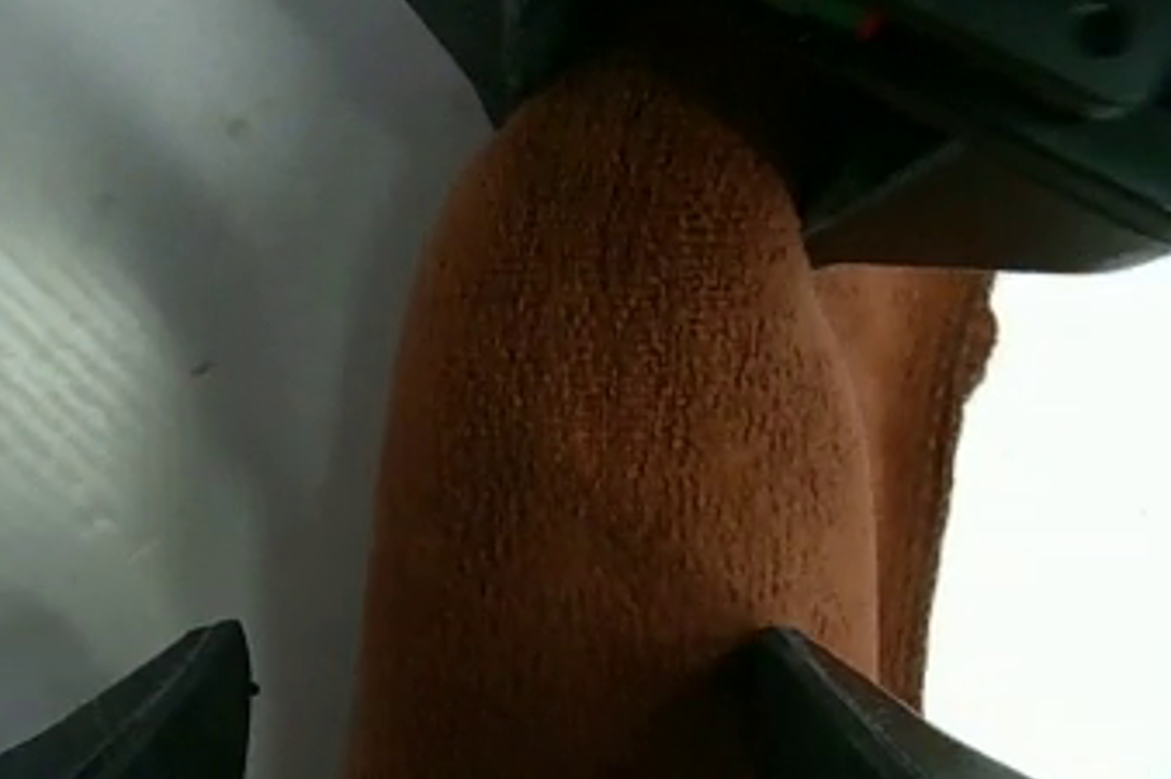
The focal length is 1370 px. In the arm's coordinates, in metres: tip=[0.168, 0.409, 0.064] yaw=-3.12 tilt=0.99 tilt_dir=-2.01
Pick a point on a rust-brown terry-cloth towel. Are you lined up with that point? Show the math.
Rust-brown terry-cloth towel: at (670, 434)
Spot straight below the gripper: (496, 663)
Gap right in the picture ≈ 0.012 m
Gap up in the picture ≈ 0.025 m
Picture right, in the arm's axes = (cos(yaw), sin(yaw)) = (cos(-3.12), sin(-3.12)) = (-1.000, -0.022)
Picture up, in the arm's axes = (-sin(yaw), cos(yaw)) = (0.022, -1.000)
Move = gap right × picture right + gap up × picture up = 0.012 × (-1.000, -0.022) + 0.025 × (0.022, -1.000) = (-0.011, -0.025) m
Target = tip + move = (0.168, 0.409) + (-0.011, -0.025) = (0.157, 0.384) m
Length of the move = √((-0.011)² + (-0.025)²) = 0.027 m
Lined up (within 0.02 m)? 0.027 ≥ 0.02, so no
